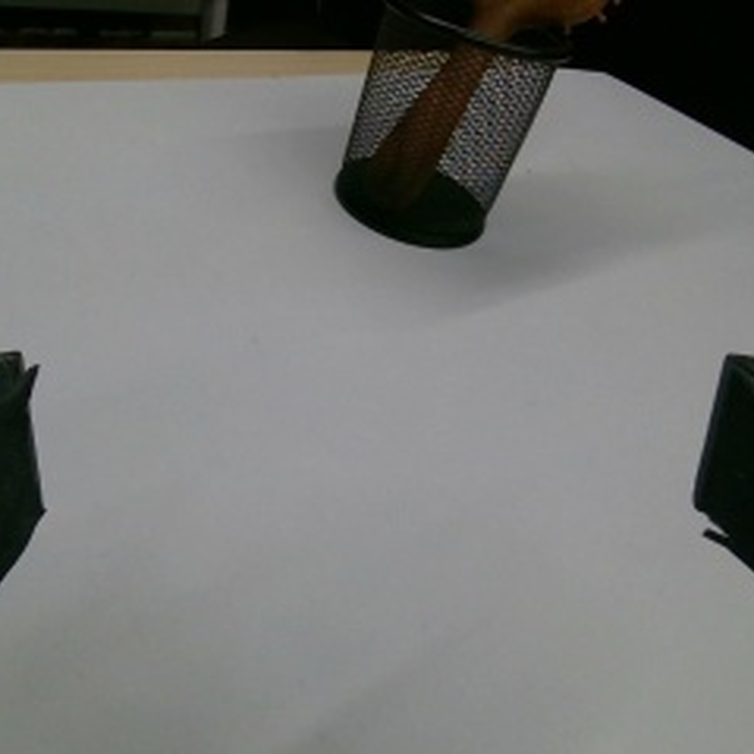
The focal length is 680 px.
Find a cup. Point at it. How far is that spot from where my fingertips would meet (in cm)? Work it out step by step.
Where the fingertips would meet: pixel (384, 389), depth ≈ 11.2 cm
Cup: pixel (453, 86), depth ≈ 28.8 cm
Forward = object depth - fingertip depth = 28.8 - 11.2 = 17.6 cm
Right of the fingertips ≈ 4.5 cm
Down from the fingertips ≈ -12.5 cm
Total distance = sqrt(forward^2 + right^2 + down^2) = sqrt(17.6^2 + 4.5^2 + (-12.5)^2) = 22.1 cm
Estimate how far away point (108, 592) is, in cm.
17.3
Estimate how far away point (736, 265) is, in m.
0.413
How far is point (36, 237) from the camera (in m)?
0.272
